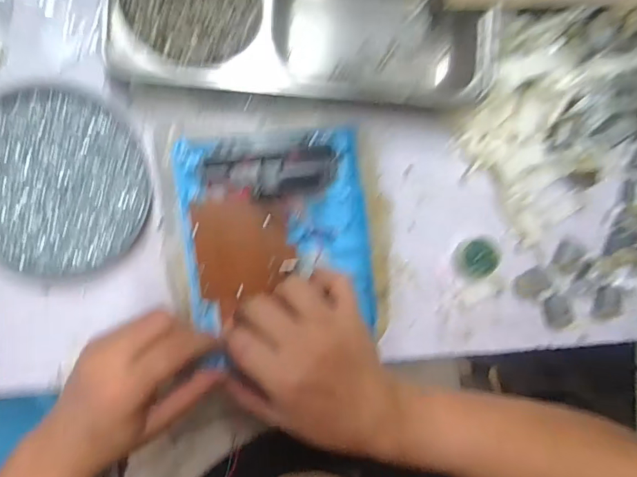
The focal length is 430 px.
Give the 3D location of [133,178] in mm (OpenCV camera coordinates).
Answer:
(-142, -45, 321)

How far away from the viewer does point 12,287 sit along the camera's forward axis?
1.011 ft

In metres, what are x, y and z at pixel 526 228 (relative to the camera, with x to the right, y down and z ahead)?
(0.178, -0.008, 0.391)

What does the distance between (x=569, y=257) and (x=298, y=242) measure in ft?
0.792

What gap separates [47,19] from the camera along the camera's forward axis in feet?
1.032

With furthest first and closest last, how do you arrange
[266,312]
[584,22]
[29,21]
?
1. [584,22]
2. [29,21]
3. [266,312]

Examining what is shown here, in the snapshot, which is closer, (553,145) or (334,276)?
(334,276)

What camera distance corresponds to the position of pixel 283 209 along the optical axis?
0.317 metres

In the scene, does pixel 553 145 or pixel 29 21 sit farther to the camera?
pixel 553 145

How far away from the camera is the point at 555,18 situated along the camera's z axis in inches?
14.46

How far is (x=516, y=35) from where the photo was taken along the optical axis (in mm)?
370

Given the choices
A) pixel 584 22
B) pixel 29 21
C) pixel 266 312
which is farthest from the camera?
pixel 584 22

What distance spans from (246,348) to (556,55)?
0.344 m

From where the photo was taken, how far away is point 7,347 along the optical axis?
31.3cm

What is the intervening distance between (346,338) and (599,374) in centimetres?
61.3

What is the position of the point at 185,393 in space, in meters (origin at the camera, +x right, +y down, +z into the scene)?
(-0.091, 0.106, 0.285)

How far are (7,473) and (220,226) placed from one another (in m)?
0.218

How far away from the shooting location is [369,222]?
325 mm

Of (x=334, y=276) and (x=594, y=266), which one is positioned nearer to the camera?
(x=334, y=276)

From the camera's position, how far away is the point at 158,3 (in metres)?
0.292

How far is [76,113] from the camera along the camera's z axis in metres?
0.309

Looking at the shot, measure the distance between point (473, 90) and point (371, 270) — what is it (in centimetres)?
15.8

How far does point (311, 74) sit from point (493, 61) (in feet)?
0.446
